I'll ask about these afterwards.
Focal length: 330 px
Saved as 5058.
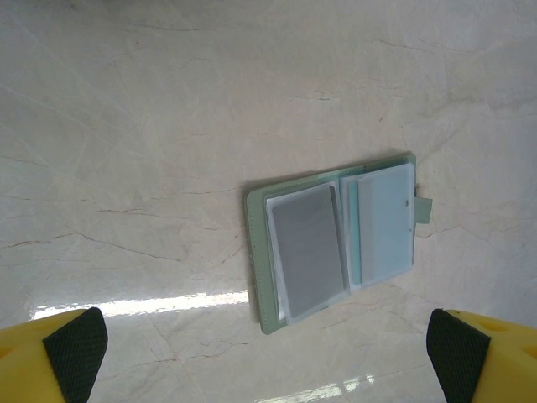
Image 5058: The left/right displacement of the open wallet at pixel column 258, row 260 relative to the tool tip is 0.004 metres to the left.
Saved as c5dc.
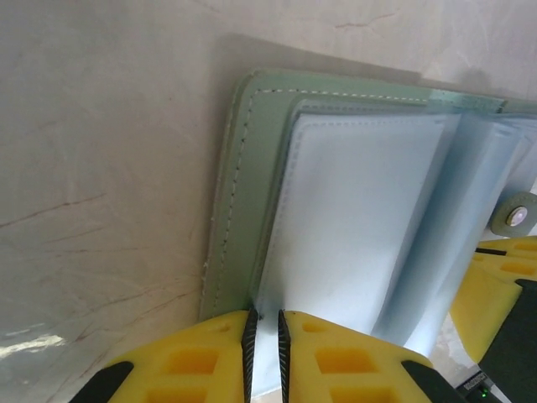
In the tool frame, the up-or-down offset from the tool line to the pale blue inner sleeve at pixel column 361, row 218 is 0.027 metres up.
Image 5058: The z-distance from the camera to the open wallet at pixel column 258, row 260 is 0.217 metres.
